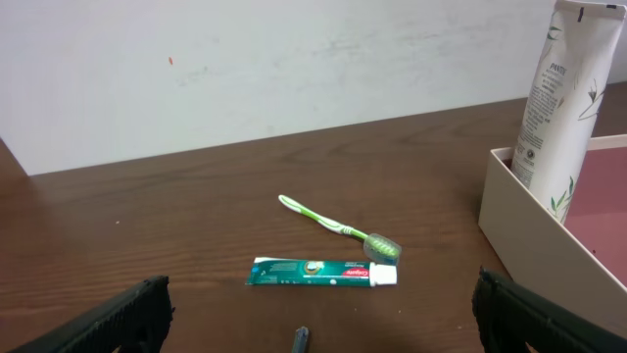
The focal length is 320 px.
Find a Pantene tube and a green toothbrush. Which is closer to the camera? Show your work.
Pantene tube: at (566, 92), depth ≈ 21.1 cm
Green toothbrush: at (382, 249), depth ≈ 30.7 cm
Comparison: 21.1 < 30.7
Closer to the camera: Pantene tube
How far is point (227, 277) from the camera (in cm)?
33.0
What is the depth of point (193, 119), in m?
0.591
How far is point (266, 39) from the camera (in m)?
0.529
